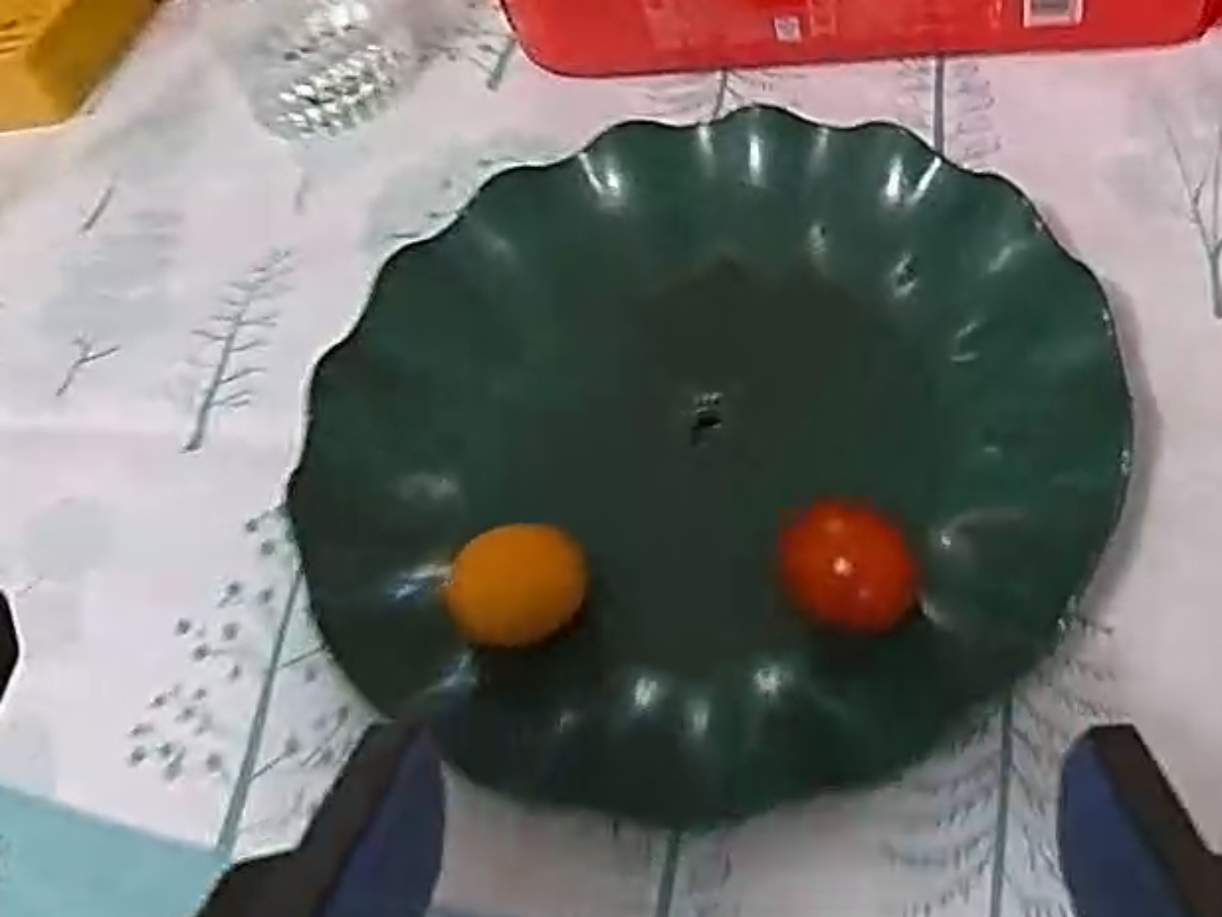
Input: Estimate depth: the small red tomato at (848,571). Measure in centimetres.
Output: About 29 centimetres.
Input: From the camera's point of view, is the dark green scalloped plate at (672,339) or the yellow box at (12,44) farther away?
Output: It's the yellow box.
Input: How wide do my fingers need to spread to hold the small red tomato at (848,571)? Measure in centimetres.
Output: Somewhere near 3 centimetres.
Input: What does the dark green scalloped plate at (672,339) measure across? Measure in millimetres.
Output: I'd estimate 236 millimetres.
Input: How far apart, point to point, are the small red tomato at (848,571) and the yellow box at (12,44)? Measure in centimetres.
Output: It comes to 50 centimetres.
